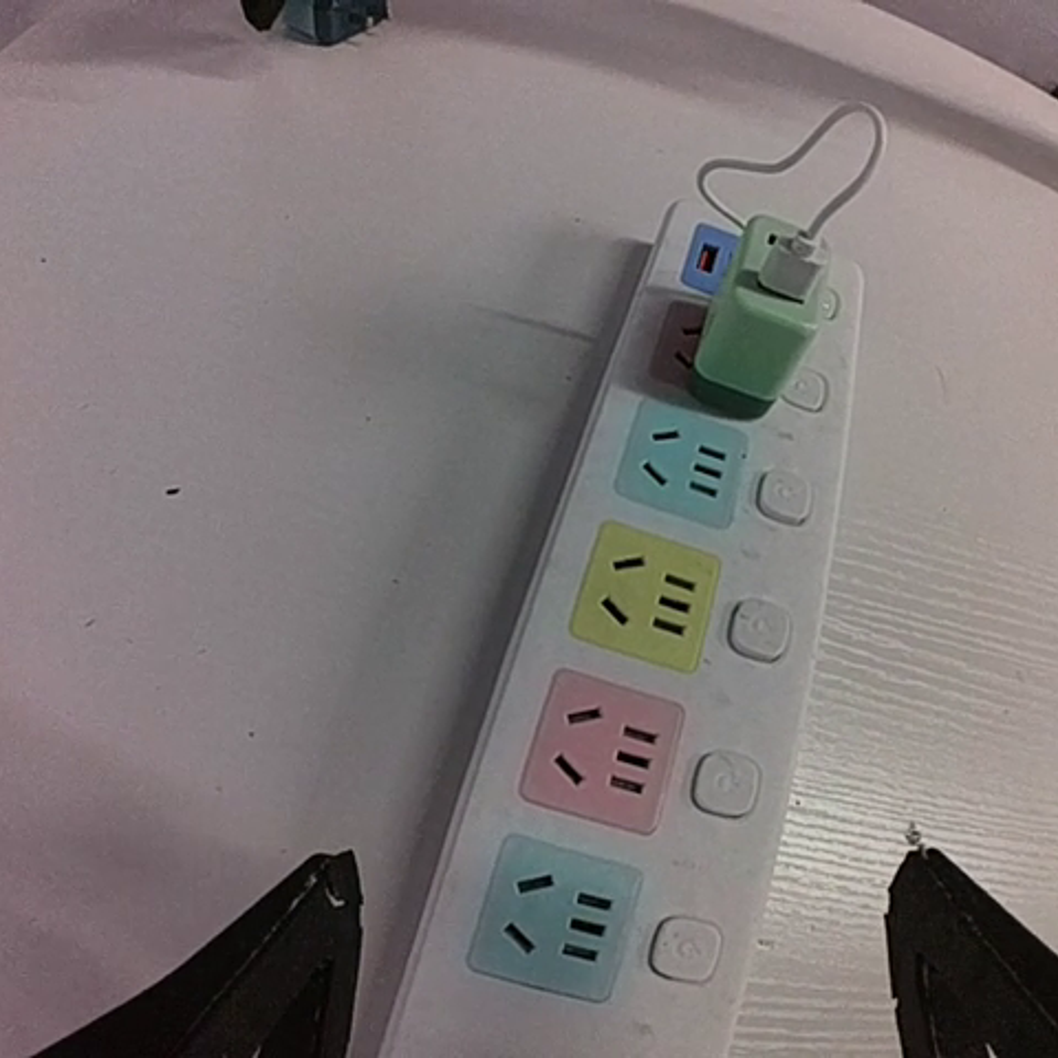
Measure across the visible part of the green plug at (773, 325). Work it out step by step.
True size ≈ 2.8 cm
Opposite edges: (713, 297), (809, 342)
Size in pixels = sqrt((809 - 713)^2 + (342 - 297)^2) = 106 px
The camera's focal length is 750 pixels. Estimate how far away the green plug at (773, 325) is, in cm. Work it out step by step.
Distance = focal length * true size / size in pixels = 750 * 2.8 / 106 = 19.8 cm
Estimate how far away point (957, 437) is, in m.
0.28
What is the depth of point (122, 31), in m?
0.30
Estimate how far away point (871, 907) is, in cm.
19.5
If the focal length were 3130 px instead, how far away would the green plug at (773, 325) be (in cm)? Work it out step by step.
Distance = focal length * true size / size in pixels = 3130 * 2.8 / 106 = 82.7 cm
